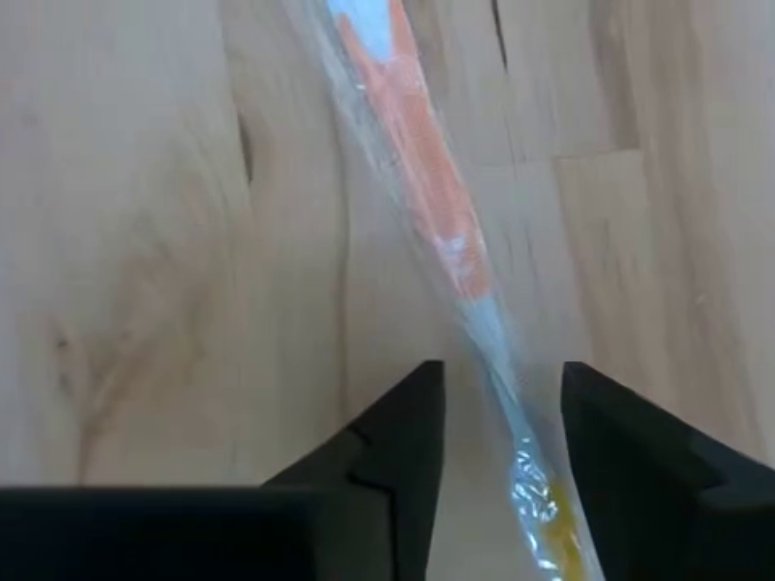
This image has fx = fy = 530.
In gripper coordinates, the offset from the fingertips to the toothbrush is 27 mm left, 70 mm up and 24 mm forward.
